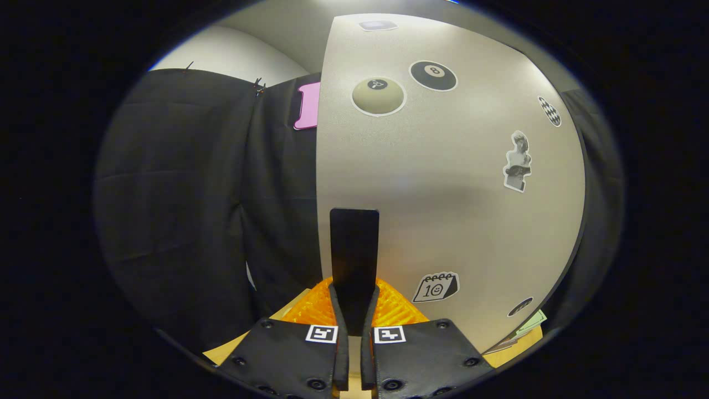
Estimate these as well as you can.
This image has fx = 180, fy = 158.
Along the camera's viewing axis, the dark handle located at x=354, y=249 is 10.3 cm out.
The image puts the point at x=427, y=85 at a depth of 10.9 cm.
The direct distance between the point at x=245, y=298 and the grey cabinet door located at x=454, y=194 works out to 61.2 cm.
The real-world distance between the point at x=427, y=85 and the dark handle located at x=354, y=249 is approximately 15.8 cm.
